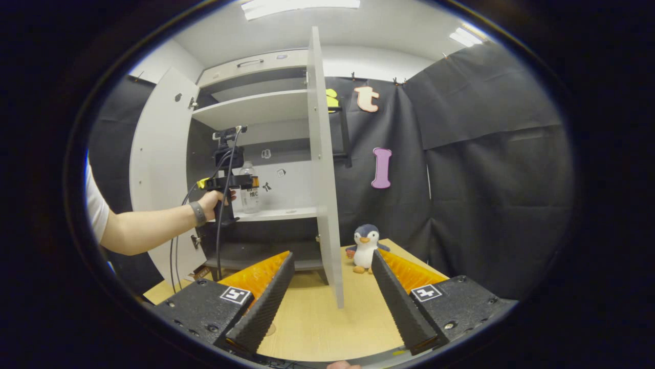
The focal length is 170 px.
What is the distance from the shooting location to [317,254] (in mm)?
685

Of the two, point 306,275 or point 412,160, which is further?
point 412,160

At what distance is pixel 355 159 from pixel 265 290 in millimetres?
1019

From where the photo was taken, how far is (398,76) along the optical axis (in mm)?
1001

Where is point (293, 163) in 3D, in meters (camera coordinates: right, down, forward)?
(-0.161, -0.135, 0.770)

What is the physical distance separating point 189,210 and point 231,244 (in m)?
0.583

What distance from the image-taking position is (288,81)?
0.552m

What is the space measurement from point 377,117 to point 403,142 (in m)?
0.271

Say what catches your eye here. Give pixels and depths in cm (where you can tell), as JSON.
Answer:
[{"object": "wooden table", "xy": [327, 318]}, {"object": "toy penguin", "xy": [364, 248], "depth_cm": 66.5}]

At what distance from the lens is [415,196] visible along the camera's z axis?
3.401 feet

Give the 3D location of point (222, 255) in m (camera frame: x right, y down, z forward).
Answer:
(-0.484, 0.354, 0.585)

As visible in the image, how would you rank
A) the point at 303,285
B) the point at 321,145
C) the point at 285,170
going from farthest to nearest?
the point at 285,170 > the point at 303,285 > the point at 321,145

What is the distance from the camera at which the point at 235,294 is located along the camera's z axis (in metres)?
0.062

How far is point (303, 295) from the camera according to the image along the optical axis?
0.506 meters

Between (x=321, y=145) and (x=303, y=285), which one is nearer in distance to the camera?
(x=321, y=145)

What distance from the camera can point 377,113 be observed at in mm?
1015

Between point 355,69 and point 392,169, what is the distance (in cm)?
100.4

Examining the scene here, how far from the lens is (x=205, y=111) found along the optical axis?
425mm
